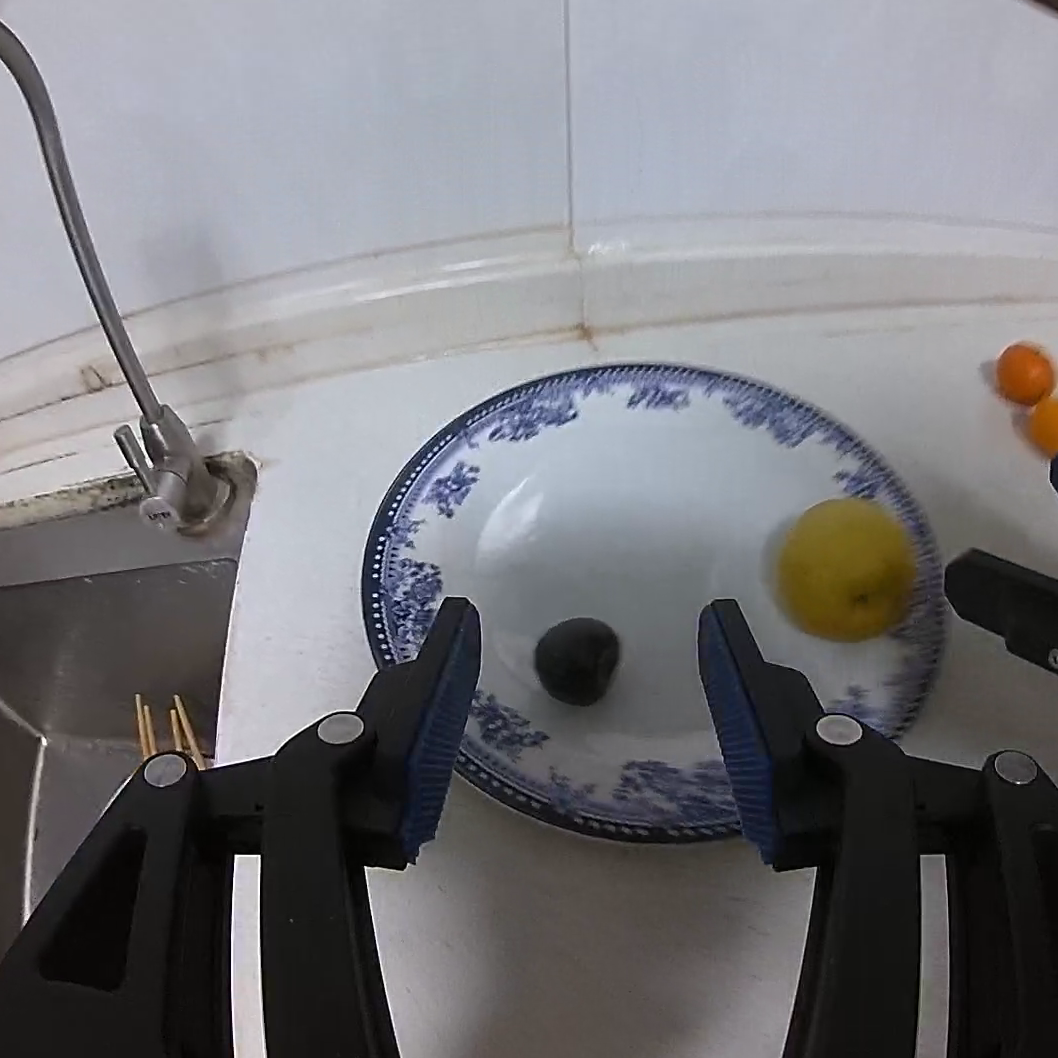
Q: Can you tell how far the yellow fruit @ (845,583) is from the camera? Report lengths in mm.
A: Around 177 millimeters.
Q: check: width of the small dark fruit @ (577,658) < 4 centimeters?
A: Yes.
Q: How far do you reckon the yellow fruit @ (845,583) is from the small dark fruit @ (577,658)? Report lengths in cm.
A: Close to 8.6 centimeters.
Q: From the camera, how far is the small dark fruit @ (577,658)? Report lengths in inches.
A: Depth: 7.0 inches.
